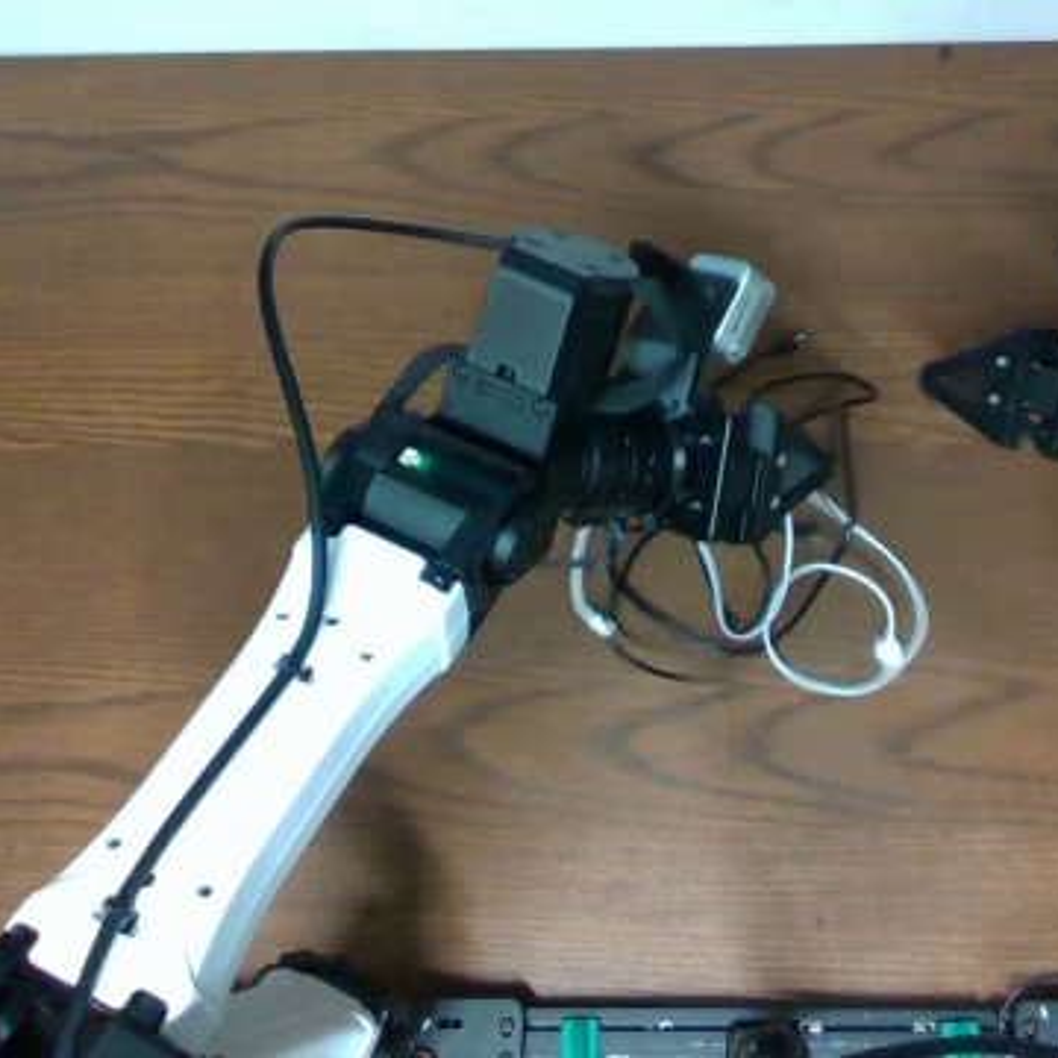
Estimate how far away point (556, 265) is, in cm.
52.4
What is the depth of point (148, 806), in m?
0.436
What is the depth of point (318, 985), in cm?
69.1
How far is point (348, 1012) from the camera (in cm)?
67.2
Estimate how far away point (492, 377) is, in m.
0.541
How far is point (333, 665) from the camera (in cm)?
46.5
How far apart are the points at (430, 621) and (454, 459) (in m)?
0.066
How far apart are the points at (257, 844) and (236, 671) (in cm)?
6.2
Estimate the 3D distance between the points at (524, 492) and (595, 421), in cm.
9.1
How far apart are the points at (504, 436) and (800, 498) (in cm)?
18.6
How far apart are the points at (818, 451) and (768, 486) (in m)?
0.053
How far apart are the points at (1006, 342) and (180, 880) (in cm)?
51.3
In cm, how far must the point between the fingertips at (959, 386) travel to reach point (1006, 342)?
7.7
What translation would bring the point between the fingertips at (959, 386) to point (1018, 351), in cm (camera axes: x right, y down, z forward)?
1.3, -1.0, -8.4
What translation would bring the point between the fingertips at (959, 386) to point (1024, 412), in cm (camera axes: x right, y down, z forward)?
1.7, 2.3, -8.2
